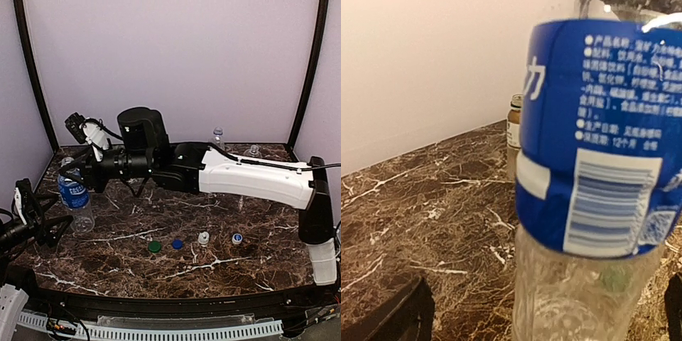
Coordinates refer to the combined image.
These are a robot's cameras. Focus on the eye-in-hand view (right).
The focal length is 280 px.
The straight-line distance between the gripper tips and the blue-label bottle located at column 612, row 152 is 2.3 inches.
